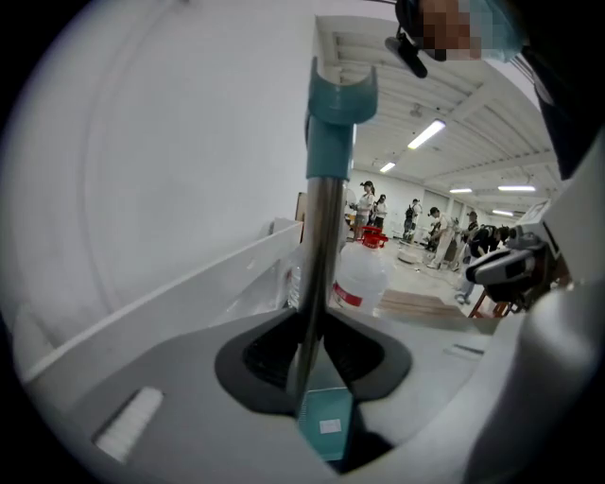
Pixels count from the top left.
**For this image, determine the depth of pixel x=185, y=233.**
34.9 centimeters.

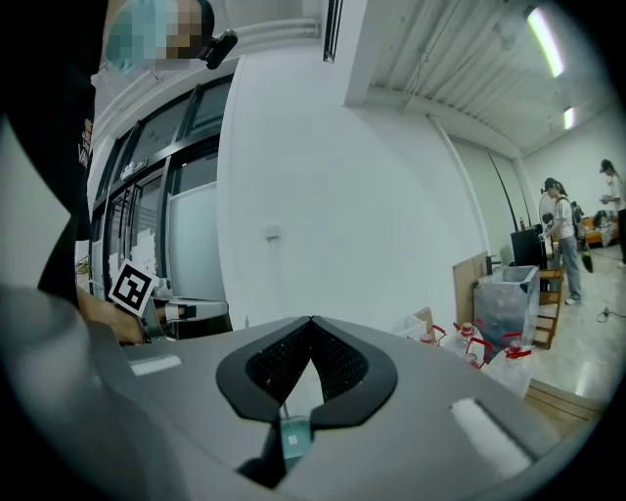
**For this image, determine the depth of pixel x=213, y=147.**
136.9 centimeters.

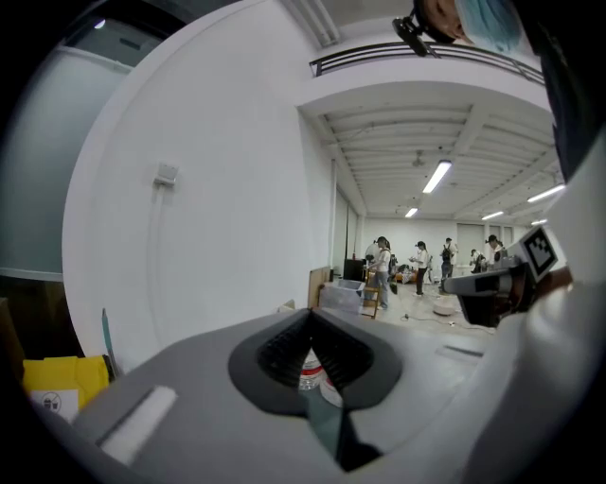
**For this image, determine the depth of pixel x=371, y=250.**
365.1 centimeters.

